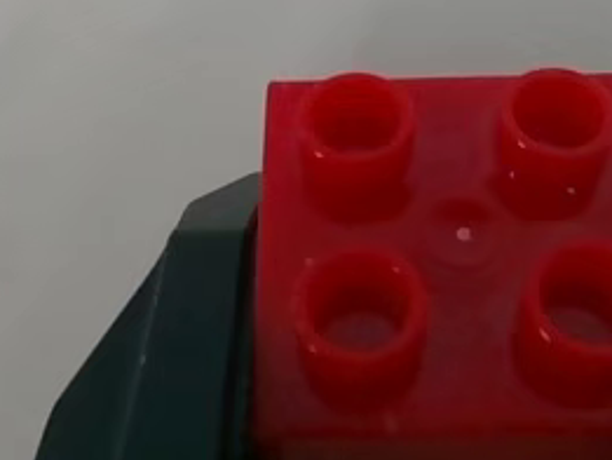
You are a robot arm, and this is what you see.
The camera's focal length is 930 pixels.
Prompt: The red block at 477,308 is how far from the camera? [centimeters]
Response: around 6.8 centimeters

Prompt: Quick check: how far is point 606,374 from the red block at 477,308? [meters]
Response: around 0.010 meters

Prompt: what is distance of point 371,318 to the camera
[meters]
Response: around 0.069 meters

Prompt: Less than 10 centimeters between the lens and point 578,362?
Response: yes

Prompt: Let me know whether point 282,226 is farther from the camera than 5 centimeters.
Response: yes

